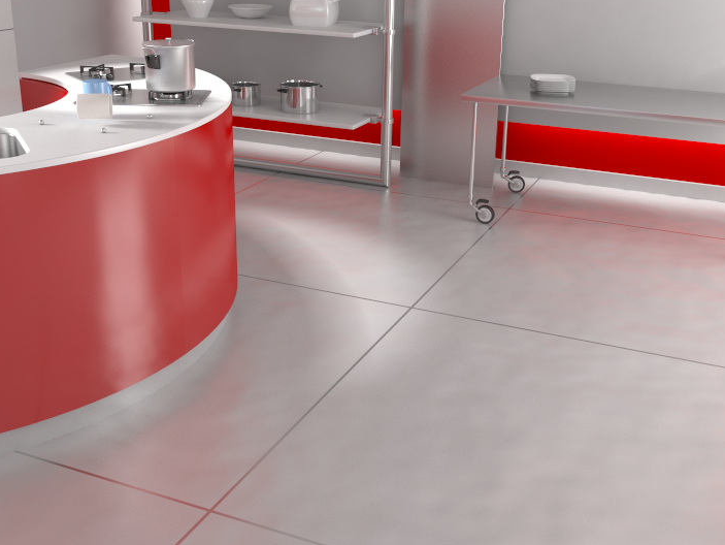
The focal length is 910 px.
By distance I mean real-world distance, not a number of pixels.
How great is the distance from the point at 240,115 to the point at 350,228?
1.17m

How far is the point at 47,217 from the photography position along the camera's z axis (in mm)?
2580

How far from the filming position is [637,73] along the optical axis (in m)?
4.93

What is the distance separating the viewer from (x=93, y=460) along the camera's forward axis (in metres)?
2.74

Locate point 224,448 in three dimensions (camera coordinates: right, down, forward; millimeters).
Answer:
(-418, 531, 2809)

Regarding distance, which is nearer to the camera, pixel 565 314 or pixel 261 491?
pixel 261 491

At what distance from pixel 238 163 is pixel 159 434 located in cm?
314

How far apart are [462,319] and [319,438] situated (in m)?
1.04

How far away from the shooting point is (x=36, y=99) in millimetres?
3839

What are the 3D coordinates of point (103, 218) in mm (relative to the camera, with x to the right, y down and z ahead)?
(-766, -161, 2713)

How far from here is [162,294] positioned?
2995 mm

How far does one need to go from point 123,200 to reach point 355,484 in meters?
1.08

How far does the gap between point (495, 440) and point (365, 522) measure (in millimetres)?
577

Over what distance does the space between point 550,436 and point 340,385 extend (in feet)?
2.41

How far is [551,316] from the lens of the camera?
374 cm

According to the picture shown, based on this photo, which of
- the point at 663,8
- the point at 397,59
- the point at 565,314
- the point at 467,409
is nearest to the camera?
the point at 467,409

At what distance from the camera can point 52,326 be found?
2.69 meters

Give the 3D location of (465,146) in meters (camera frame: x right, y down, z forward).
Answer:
(0.61, -0.75, 5.41)

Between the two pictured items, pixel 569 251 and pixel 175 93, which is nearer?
pixel 175 93

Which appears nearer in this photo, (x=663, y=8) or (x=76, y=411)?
(x=76, y=411)

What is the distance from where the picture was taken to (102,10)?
5992mm

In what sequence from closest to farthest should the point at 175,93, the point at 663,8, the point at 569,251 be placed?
the point at 175,93
the point at 569,251
the point at 663,8

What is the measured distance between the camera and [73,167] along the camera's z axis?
2.59m
